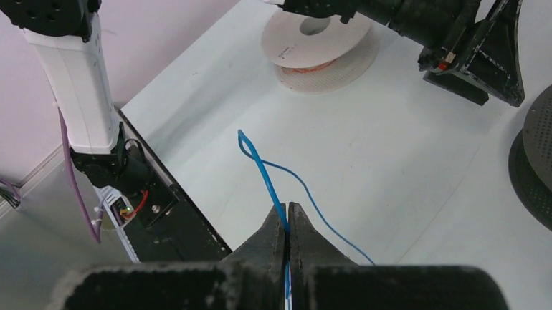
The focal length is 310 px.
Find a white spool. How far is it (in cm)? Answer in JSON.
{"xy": [321, 51], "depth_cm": 48.2}
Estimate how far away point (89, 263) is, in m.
0.533
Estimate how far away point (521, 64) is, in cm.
42.9
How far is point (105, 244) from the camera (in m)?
0.540
